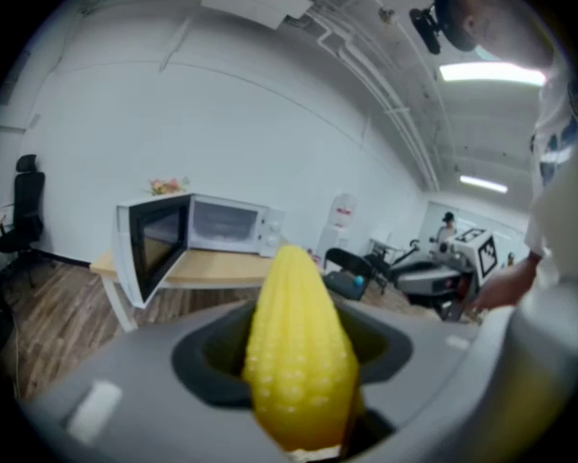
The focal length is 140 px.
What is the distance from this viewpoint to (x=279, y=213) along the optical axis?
64.1cm

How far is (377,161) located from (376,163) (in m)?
0.05

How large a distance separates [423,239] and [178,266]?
5.64 metres

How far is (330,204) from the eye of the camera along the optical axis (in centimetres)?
185.7

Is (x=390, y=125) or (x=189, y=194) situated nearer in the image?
(x=189, y=194)

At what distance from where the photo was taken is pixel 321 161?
160.9 centimetres

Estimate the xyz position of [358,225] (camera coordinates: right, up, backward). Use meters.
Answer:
(1.185, 0.105, -2.283)

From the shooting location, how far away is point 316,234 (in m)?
1.90

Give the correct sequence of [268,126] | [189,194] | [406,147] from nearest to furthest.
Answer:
1. [189,194]
2. [268,126]
3. [406,147]

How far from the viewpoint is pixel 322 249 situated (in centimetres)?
185.9

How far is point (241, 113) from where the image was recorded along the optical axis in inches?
42.00

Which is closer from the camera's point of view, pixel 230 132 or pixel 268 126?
pixel 230 132

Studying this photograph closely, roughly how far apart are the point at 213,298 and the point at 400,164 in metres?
3.98

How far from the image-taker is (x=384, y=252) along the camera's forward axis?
2.29 m

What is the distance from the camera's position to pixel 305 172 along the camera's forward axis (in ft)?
5.10

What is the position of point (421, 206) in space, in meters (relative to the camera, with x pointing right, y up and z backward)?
(4.325, 0.829, -3.632)

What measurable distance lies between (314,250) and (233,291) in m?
1.16
